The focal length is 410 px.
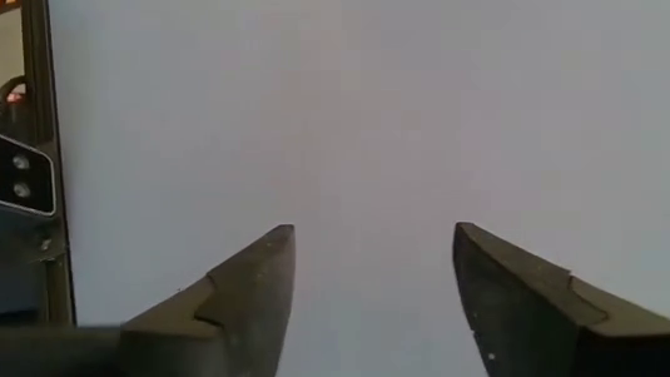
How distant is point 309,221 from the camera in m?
0.24

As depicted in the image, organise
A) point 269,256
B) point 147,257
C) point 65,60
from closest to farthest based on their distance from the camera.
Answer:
point 269,256 < point 147,257 < point 65,60

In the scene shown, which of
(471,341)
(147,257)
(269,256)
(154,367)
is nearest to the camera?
(154,367)

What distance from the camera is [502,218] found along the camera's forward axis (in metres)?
0.23

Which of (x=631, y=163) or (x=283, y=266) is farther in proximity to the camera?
(x=631, y=163)

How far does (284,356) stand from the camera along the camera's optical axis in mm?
225

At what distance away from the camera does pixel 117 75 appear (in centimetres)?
29.8

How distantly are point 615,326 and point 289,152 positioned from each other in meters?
0.22

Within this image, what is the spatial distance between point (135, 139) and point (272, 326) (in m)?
0.24

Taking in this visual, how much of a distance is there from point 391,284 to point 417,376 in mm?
48

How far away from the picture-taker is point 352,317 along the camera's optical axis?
22.5cm

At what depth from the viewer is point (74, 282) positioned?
25.7 centimetres

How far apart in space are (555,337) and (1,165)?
0.28 metres

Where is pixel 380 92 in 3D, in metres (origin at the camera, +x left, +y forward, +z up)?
(-0.029, 0.262, 0.063)

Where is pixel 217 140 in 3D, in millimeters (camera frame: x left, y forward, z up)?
(78, 269, 32)

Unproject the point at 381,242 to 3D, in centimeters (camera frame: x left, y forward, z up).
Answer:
(-2.7, 23.5, -3.1)

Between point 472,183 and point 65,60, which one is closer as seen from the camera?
point 472,183

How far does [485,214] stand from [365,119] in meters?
0.09

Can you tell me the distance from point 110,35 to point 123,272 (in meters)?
0.18

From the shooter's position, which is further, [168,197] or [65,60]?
[65,60]

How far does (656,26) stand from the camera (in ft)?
0.81

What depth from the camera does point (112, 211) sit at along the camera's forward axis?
266 millimetres

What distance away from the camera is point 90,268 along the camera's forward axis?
25.7 cm
